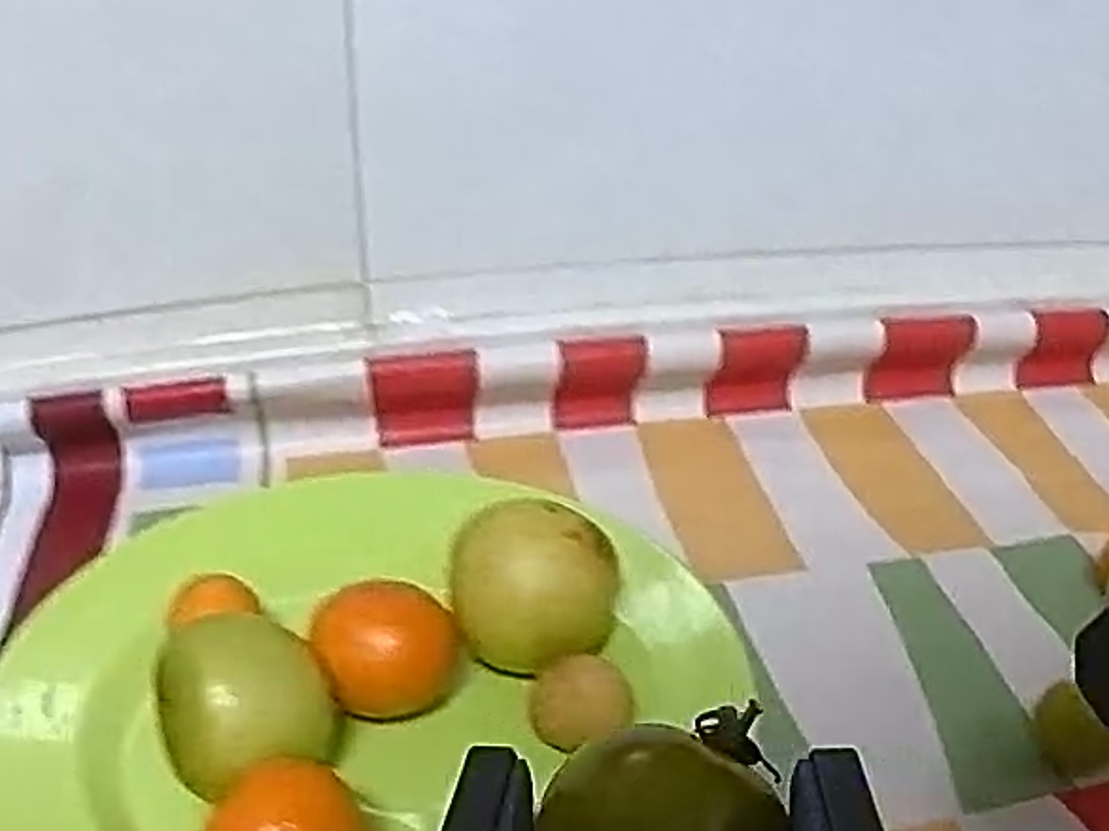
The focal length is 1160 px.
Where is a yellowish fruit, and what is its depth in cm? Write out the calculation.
Position in the image: (531, 561)
Edges: (454, 610), (615, 553)
Size in pixels = sqrt((615 - 454)^2 + (610 - 553)^2) = 171 px
Physical size ≈ 4.7 cm
Depth = focal length * physical size / size in pixels = 1160 * 4.7 / 171 = 31.9 cm
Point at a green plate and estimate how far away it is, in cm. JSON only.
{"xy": [80, 809], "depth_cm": 27.0}
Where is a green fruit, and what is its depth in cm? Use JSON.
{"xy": [248, 699], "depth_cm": 26.9}
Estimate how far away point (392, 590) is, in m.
0.313
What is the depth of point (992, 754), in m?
0.320
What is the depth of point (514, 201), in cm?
43.9
